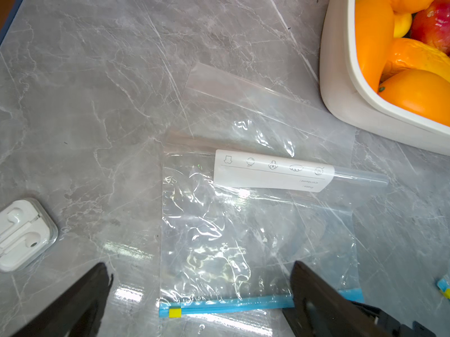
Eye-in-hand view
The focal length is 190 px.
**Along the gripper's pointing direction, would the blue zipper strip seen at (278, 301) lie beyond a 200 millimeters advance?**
nope

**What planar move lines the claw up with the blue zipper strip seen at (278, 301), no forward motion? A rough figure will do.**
Jog 98 millimeters to the right and 162 millimeters down.

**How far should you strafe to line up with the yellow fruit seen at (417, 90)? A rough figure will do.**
My estimate is 272 millimeters to the right.

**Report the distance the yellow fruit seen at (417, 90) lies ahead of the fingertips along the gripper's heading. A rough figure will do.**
The yellow fruit seen at (417, 90) is 188 millimeters ahead.

